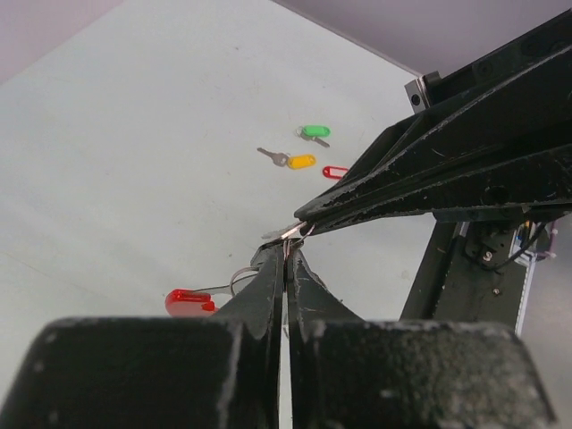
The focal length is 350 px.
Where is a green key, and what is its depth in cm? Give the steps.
Pixel: (310, 130)
Opposite edges: (302, 131), (330, 131)
Size in the image = 330 - 302 = 28 px
Actual size ≈ 5.0 cm
Distance = focal length × actual size / size in the image = 350 × 5.0 / 28 = 62.5 cm
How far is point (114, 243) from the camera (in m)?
0.469
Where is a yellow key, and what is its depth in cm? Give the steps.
Pixel: (300, 161)
Opposite edges: (287, 163), (316, 159)
Size in the image = √((316 - 287)² + (163 - 159)²) = 29 px
Actual size ≈ 4.9 cm
Distance = focal length × actual size / size in the image = 350 × 4.9 / 29 = 59.1 cm
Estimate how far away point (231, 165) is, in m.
0.551
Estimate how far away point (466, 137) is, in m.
0.131
